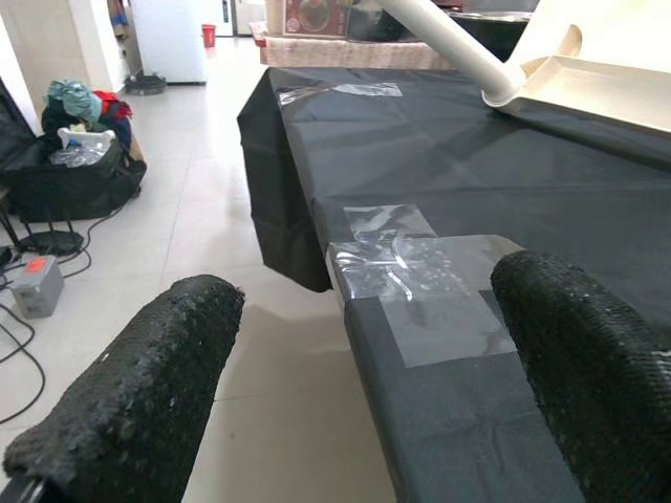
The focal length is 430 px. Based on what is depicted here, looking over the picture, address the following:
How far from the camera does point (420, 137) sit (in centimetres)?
45.4

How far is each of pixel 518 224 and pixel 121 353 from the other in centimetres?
28.5

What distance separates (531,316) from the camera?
8.6 centimetres

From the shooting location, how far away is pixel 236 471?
84.9 centimetres

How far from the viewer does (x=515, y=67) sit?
0.518m

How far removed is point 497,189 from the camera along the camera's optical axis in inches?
13.84

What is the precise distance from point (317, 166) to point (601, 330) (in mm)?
332

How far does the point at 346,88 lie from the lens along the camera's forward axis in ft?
2.043

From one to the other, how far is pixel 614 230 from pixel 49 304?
136.2cm

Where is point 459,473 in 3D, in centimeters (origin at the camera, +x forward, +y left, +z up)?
(14.8, -4.0, -7.5)

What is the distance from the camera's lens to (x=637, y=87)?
44.6 cm

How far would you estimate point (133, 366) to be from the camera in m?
0.065

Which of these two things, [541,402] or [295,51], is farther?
[295,51]

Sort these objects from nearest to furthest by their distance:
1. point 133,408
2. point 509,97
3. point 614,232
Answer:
point 133,408 < point 614,232 < point 509,97

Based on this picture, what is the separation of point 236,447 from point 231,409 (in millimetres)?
97

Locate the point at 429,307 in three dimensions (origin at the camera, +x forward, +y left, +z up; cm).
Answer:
(22.2, -4.5, -2.8)

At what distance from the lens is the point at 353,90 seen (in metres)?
0.614

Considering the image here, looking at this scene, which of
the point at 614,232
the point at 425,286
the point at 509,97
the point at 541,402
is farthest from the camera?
the point at 509,97

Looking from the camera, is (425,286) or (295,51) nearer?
(425,286)

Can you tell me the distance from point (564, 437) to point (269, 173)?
2.873ft

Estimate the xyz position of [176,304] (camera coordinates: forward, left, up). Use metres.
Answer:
(0.081, 0.031, -0.010)

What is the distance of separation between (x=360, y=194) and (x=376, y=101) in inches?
11.59
